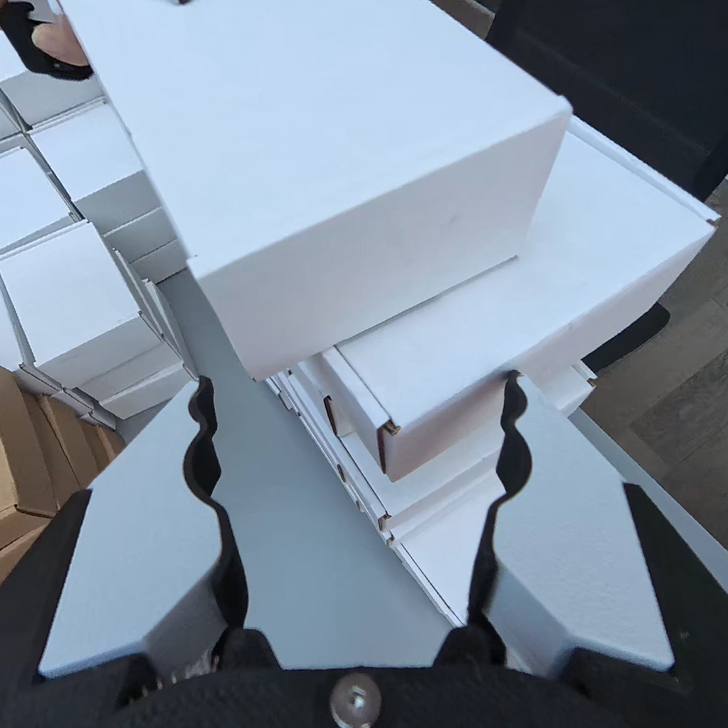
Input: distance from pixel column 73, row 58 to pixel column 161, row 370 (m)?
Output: 0.333
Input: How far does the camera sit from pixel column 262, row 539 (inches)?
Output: 18.3
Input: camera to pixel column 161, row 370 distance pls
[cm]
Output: 51.4
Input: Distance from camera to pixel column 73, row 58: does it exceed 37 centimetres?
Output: No
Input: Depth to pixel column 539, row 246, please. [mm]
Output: 166
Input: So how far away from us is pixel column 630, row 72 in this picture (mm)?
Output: 646
